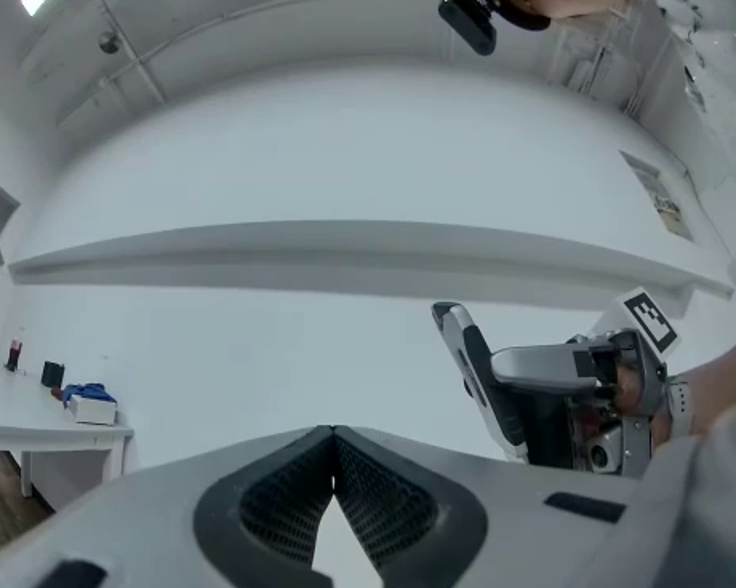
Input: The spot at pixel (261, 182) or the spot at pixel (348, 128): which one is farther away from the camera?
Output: the spot at pixel (348, 128)
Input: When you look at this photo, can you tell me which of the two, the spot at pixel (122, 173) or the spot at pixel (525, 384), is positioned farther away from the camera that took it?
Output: the spot at pixel (122, 173)
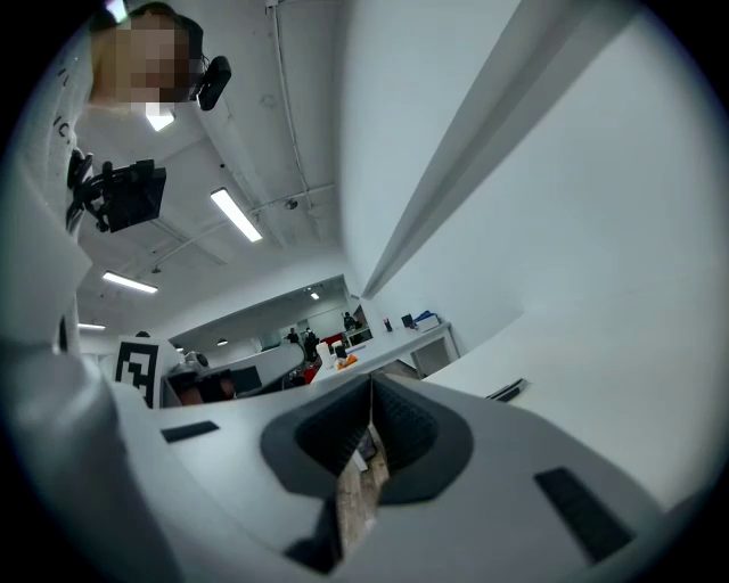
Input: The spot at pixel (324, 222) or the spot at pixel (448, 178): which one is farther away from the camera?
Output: the spot at pixel (324, 222)
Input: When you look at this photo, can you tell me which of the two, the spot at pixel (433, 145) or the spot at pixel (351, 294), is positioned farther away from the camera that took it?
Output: the spot at pixel (351, 294)
